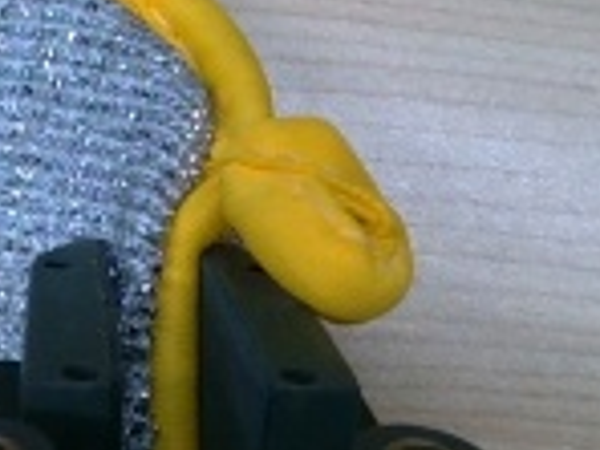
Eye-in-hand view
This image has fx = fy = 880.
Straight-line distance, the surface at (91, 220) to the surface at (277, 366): 3.0 cm.
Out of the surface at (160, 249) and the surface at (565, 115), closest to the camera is the surface at (160, 249).
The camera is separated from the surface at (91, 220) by 9.5 cm.
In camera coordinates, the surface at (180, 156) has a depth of 9.9 cm.
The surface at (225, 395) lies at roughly 8.4 cm from the camera.
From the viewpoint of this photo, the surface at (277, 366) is 7.8 cm away.
